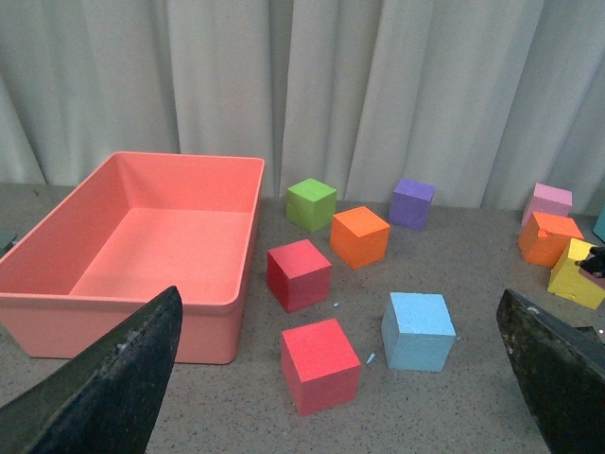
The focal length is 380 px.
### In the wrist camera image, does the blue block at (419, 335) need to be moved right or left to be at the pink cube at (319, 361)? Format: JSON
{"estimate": "left"}

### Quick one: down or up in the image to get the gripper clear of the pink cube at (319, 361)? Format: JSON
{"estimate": "up"}

